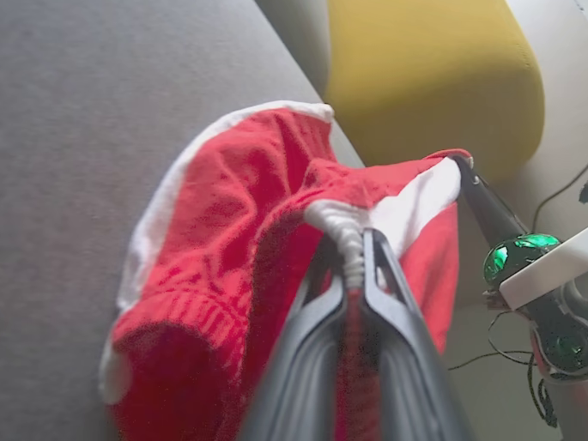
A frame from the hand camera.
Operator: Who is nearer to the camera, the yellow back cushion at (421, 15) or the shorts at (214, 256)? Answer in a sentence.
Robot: The shorts are nearer.
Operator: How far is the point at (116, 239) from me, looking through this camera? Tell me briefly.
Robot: Maybe 15.2 centimeters.
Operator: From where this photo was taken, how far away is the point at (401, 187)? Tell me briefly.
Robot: Estimated at 17.0 centimeters.
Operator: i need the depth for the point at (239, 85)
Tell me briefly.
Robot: Around 26.0 centimeters.
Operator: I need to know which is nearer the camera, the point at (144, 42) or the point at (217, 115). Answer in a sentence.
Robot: It's the point at (144, 42).
